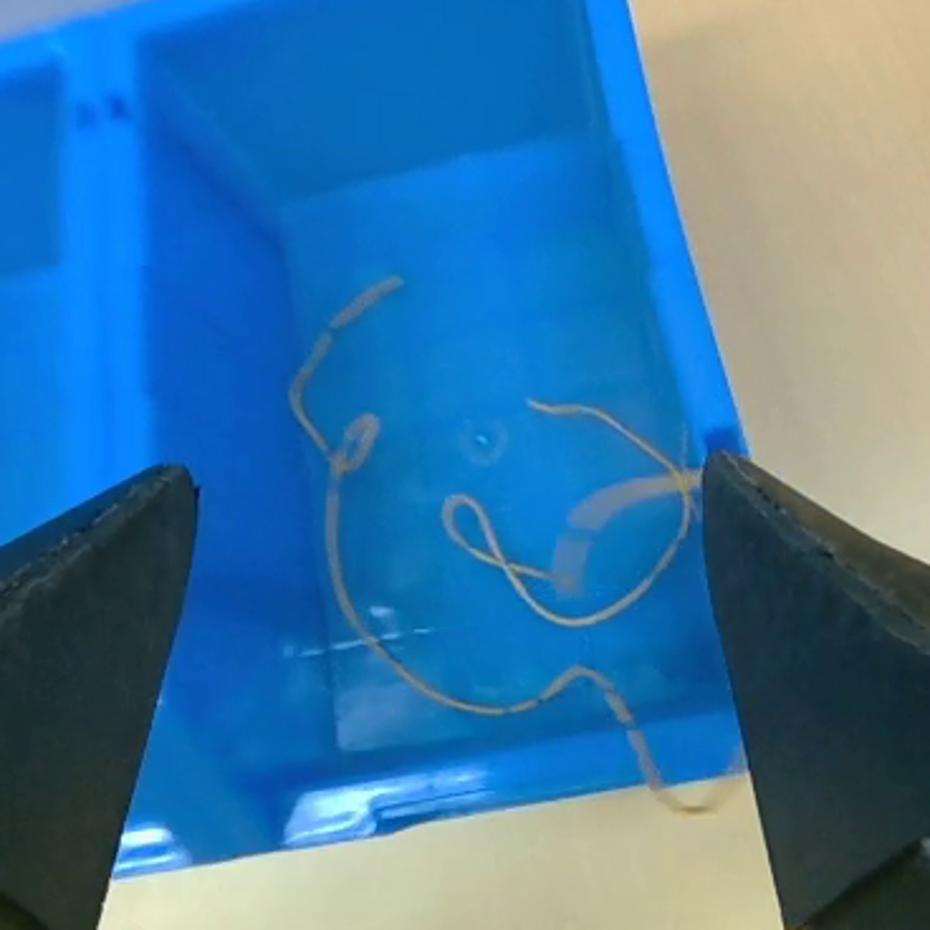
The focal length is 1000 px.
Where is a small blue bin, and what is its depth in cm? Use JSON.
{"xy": [24, 271], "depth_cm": 39.5}
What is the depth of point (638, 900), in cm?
29.2
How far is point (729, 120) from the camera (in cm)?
37.4
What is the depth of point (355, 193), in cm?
39.1
